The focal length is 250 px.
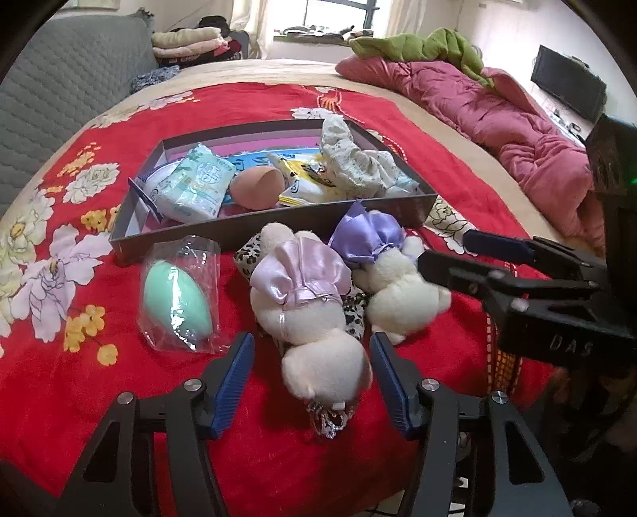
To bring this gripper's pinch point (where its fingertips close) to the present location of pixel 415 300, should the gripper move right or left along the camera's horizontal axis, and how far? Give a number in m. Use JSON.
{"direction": "right", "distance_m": 0.068}

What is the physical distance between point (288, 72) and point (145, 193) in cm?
103.7

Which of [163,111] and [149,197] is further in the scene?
[163,111]

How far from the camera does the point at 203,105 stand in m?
0.409

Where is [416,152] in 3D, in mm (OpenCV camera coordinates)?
(176, -208, 363)

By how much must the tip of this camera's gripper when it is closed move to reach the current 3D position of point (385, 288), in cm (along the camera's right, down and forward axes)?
(5.0, -2.4, 3.4)

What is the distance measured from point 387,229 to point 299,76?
94.5cm

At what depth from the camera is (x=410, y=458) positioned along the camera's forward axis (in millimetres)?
112

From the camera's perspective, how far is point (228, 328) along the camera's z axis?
0.154 meters

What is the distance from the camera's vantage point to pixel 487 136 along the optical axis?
0.533m

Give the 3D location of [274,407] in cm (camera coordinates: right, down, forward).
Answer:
(-2.3, 7.9, 12.8)

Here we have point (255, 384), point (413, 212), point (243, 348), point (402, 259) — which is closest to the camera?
point (243, 348)

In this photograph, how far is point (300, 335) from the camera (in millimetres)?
114

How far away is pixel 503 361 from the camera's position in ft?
0.492

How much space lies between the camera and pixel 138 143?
12.03 inches

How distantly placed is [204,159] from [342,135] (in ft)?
0.425

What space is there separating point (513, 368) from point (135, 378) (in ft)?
0.949

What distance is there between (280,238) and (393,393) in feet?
0.312

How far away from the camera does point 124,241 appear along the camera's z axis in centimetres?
14.9

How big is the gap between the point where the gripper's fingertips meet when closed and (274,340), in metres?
0.033

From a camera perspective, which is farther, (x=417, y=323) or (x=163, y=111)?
(x=163, y=111)

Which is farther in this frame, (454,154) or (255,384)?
(454,154)

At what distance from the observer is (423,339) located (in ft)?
0.544

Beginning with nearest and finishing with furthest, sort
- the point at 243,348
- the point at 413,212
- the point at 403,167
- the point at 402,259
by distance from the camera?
the point at 243,348 → the point at 402,259 → the point at 413,212 → the point at 403,167

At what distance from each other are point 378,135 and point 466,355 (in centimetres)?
38.1

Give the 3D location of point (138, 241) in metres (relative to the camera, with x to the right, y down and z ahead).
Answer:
(-0.136, -0.024, 0.154)

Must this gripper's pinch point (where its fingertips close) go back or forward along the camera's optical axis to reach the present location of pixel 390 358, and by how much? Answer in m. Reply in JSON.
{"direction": "back", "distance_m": 0.040}
